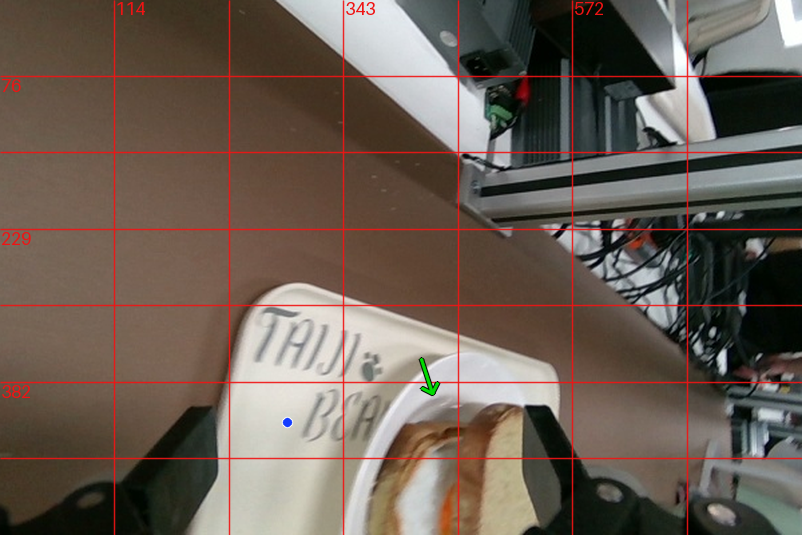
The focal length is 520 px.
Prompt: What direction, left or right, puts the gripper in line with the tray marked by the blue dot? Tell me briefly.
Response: Left, I think.

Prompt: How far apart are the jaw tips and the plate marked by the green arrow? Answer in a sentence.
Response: The plate marked by the green arrow is 224 millimetres away.

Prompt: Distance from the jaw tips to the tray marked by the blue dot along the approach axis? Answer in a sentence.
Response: That'd be 127 millimetres.

